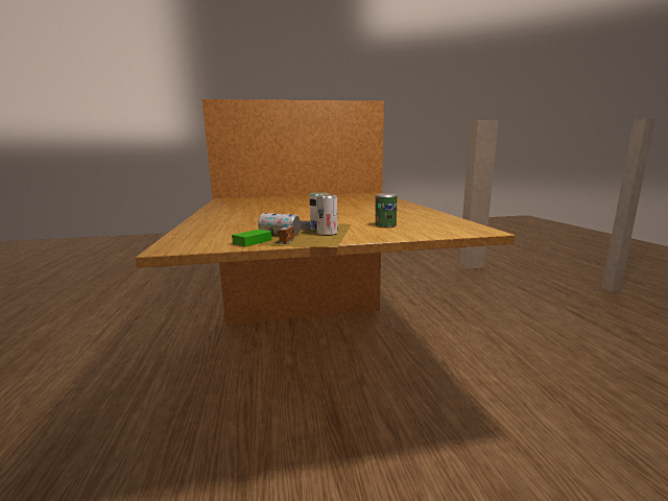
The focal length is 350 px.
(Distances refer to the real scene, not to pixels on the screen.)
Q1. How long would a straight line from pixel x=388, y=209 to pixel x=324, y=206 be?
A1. approx. 9.5in

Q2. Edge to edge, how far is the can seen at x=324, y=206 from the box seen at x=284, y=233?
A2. approx. 3.5in

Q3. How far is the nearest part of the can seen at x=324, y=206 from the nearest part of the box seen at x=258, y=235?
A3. approx. 5.8in

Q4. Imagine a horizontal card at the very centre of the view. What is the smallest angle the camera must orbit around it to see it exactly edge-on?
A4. approx. 15°

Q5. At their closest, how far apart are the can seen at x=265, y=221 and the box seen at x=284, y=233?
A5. approx. 0.7in

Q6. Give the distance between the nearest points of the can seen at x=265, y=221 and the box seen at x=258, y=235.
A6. approx. 1.0in

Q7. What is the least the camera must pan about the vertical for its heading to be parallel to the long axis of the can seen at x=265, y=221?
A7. approx. 69°

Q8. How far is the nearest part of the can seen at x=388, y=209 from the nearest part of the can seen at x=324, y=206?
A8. approx. 6.4in

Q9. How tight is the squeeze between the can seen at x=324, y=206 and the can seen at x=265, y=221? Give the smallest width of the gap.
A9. approx. 2.0in

